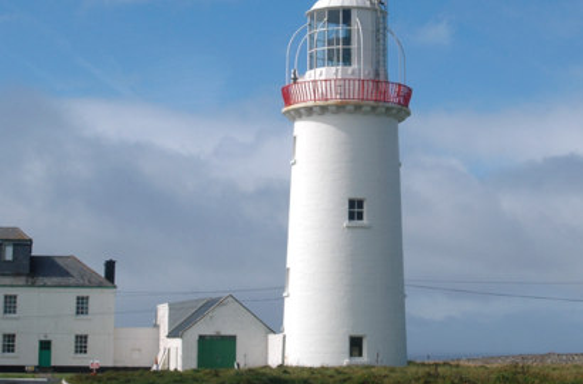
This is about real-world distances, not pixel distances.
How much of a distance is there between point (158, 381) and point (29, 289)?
107 ft

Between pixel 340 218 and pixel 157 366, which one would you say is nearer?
pixel 340 218

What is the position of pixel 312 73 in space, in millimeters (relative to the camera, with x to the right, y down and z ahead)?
(668, -3840, 33431)

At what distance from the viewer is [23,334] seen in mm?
59445

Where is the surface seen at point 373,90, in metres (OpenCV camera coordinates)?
(2.54, -3.16, 32.09)

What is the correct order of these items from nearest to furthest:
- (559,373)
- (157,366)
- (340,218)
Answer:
(559,373) → (340,218) → (157,366)

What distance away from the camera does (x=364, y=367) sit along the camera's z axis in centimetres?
3014

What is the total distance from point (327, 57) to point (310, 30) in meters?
1.18

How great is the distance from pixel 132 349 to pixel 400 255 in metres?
30.9

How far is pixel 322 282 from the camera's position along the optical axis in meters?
31.4

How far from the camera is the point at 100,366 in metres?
59.3

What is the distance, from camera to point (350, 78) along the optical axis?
3213 cm

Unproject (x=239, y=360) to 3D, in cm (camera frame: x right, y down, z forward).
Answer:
(-230, 749, 4664)

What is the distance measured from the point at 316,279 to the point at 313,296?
0.52m

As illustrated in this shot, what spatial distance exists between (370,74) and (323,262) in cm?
623

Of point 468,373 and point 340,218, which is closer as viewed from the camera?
point 468,373

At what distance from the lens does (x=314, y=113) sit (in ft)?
107

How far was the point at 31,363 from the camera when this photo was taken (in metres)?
59.2

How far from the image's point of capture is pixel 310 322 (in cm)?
3155

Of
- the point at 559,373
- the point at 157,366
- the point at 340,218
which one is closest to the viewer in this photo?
the point at 559,373

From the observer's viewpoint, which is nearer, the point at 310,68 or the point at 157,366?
the point at 310,68

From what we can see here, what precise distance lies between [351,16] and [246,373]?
12034mm

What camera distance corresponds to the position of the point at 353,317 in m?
31.2
